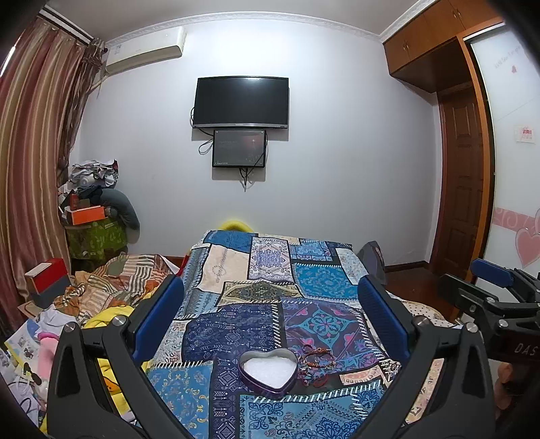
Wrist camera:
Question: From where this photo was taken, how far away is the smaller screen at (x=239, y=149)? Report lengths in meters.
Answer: 1.470 m.

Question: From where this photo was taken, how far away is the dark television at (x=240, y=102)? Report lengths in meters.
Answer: 1.406 m.

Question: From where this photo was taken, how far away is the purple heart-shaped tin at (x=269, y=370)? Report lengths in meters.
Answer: 0.273 m.

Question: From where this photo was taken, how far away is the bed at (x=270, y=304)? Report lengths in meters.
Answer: 0.479 m.

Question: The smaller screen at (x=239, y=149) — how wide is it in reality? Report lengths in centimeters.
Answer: 38.9 cm.

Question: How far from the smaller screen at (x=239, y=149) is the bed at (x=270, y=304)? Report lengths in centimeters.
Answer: 124.9 cm.

